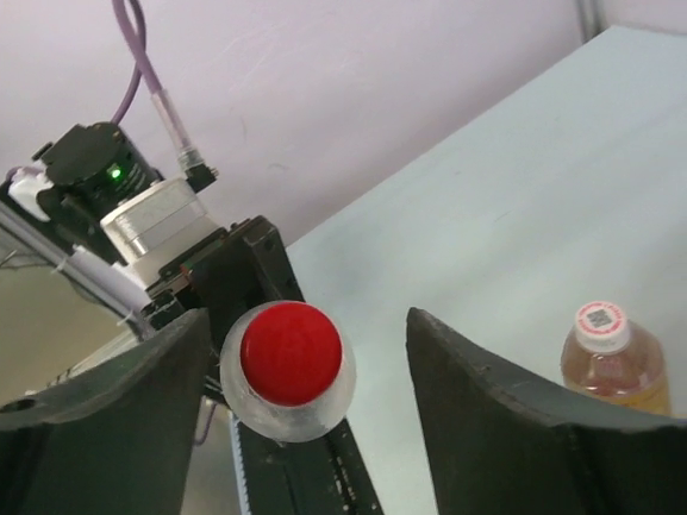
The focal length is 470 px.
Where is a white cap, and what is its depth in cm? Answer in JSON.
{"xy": [600, 326], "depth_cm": 29.3}
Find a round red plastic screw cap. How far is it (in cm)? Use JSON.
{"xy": [291, 351], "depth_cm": 13.5}
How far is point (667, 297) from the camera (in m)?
0.459
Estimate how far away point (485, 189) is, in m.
0.694
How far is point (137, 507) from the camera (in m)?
0.087
